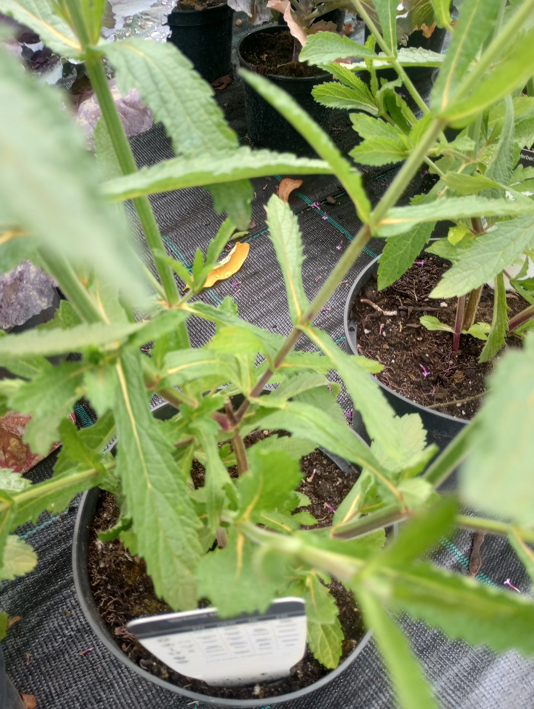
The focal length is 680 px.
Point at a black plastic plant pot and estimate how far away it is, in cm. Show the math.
Position in the image: (397, 402)
Edge pixels: (349, 291), (439, 449)
Apparent size = sqrt((439 - 349)**2 + (449 - 291)**2) = 182 px
Actual size ~ 12.7 cm
Depth = focal length * actual size / apparent size = 680 * 12.7 / 182 = 47.5 cm
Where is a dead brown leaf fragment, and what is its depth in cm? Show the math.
Position in the image: (228, 264)
Edge pixels: (204, 287), (249, 244)
Apparent size = sqrt((249 - 204)**2 + (287 - 244)**2) = 62 px
Actual size ~ 5.2 cm
Depth = focal length * actual size / apparent size = 680 * 5.2 / 62 = 57.0 cm
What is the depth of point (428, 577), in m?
0.198
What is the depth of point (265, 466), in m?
0.248
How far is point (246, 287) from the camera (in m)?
0.642
